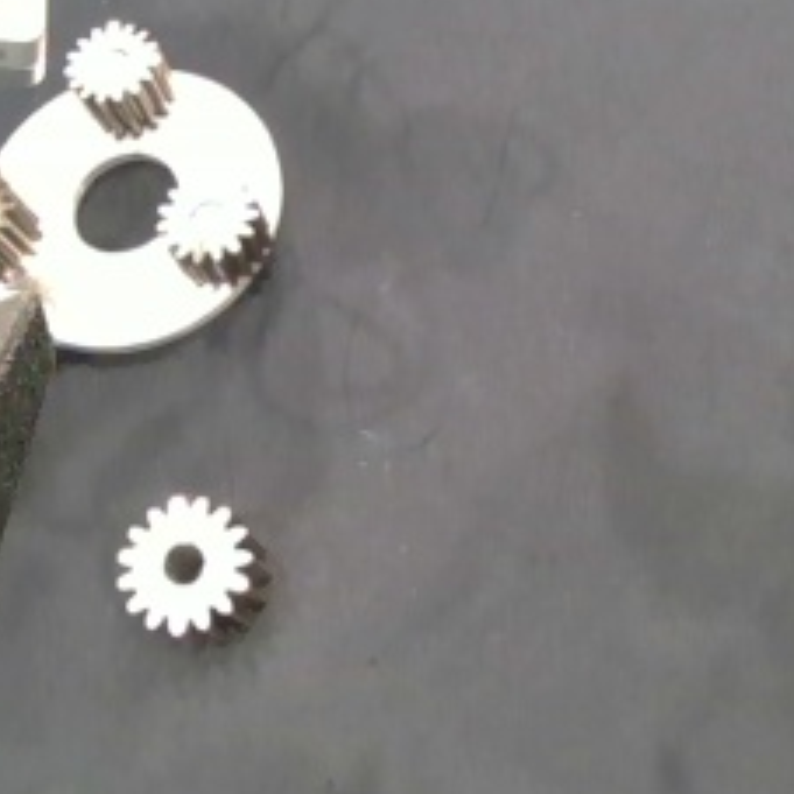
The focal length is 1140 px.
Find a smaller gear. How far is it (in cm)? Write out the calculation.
Position in the image: (113, 64)
Opposite edges: (83, 39), (162, 118)
Size in pixels = √((162 − 83)² + (118 − 39)²) = 112 px
Physical size ≈ 4.8 cm
Distance from the camera = focal length × physical size / size in pixels = 1140 × 4.8 / 112 = 48.9 cm
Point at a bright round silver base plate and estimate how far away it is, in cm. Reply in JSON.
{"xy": [124, 302], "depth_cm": 47.6}
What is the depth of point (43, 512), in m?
0.46
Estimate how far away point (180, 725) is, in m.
0.42
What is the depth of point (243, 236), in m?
0.45
